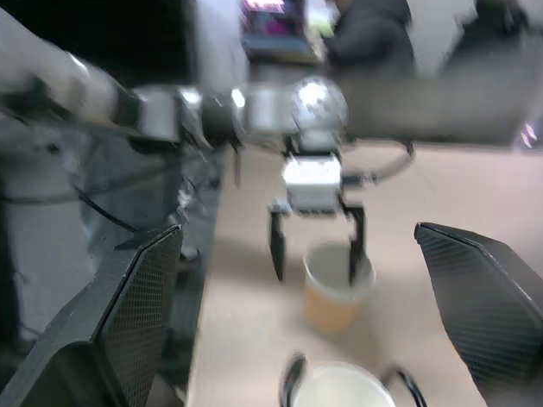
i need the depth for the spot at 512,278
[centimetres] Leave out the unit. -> 6.7
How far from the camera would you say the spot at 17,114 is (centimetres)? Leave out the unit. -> 27.2
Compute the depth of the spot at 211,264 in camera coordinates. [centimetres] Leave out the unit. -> 44.2
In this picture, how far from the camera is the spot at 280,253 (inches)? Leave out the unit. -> 13.8
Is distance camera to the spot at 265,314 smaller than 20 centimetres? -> nope
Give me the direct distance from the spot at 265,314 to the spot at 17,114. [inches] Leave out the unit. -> 12.1
